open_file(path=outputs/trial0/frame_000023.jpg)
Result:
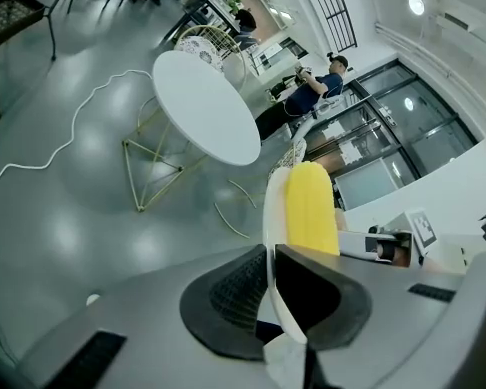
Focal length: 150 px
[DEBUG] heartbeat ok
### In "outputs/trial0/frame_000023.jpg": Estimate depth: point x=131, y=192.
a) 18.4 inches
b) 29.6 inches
b

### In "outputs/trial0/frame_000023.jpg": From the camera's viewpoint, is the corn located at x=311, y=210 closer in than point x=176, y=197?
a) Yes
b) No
a

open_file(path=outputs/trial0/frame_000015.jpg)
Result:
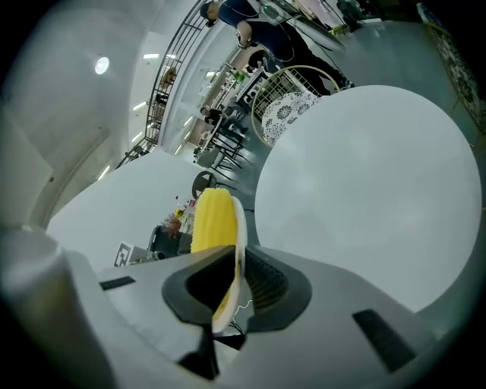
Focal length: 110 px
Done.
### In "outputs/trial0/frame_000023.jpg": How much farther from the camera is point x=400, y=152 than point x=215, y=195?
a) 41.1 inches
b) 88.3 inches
a

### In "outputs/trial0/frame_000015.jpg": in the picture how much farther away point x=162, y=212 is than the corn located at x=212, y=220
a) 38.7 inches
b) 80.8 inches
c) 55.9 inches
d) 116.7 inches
b

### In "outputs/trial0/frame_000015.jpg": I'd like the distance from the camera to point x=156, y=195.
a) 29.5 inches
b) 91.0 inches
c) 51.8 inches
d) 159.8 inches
b

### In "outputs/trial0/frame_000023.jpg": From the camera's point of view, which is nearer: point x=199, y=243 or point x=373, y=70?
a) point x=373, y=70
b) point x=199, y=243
b

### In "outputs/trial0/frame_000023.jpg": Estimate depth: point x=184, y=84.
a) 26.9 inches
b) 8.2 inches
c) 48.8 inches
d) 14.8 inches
d

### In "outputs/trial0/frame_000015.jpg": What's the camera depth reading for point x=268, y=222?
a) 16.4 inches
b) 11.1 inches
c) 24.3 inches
b

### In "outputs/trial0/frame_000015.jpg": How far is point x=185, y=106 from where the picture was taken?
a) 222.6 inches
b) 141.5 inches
b

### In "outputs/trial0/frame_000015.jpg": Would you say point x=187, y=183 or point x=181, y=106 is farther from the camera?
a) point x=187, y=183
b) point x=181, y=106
b

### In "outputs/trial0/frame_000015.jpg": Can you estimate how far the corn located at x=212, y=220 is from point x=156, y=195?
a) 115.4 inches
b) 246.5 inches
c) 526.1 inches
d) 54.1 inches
a

